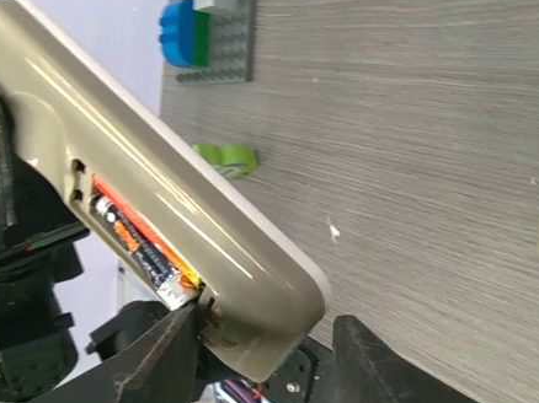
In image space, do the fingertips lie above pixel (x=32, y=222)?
No.
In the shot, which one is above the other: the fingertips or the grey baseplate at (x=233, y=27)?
The grey baseplate at (x=233, y=27) appears above the fingertips in the shot.
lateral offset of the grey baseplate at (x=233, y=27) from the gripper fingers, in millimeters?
Probably 37 mm to the left.
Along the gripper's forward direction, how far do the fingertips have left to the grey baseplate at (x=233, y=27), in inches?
16.3 in from the fingertips.
